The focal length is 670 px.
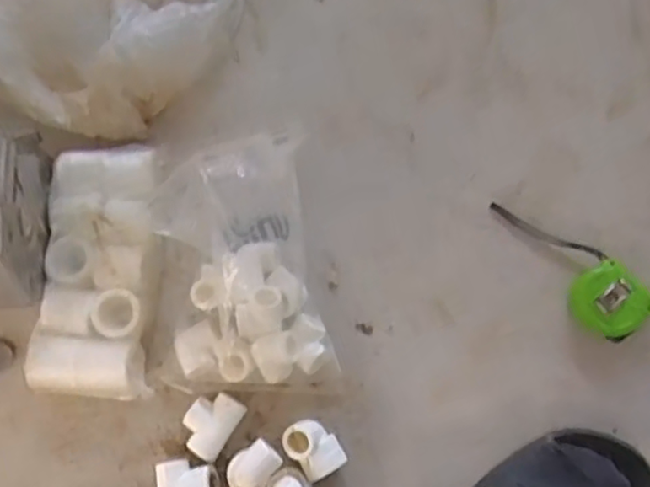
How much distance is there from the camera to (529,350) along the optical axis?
63.0 centimetres

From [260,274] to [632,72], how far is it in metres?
0.43

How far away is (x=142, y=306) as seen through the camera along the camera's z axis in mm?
607

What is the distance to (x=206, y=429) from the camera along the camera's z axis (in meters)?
0.59

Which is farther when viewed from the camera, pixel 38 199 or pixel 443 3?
pixel 443 3

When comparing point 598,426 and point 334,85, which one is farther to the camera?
point 334,85

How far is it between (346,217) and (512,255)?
165 mm

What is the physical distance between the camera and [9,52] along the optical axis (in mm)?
664

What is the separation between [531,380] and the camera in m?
0.62

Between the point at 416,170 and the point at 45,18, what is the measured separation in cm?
40.7

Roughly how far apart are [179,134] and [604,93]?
435 mm

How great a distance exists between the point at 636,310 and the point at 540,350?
0.305 feet

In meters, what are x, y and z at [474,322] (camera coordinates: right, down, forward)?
(0.142, 0.075, 0.635)

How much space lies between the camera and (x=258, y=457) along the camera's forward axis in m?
0.57

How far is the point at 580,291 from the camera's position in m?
0.63

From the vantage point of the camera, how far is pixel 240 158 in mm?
582

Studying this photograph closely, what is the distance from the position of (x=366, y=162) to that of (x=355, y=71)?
0.10 m

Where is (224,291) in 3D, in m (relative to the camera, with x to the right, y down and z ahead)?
(-0.086, 0.041, 0.573)

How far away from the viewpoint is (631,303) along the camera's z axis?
23.98 inches

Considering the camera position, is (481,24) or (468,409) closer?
(468,409)

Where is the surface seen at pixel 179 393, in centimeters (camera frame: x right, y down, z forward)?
(-13.4, 13.8, 61.9)
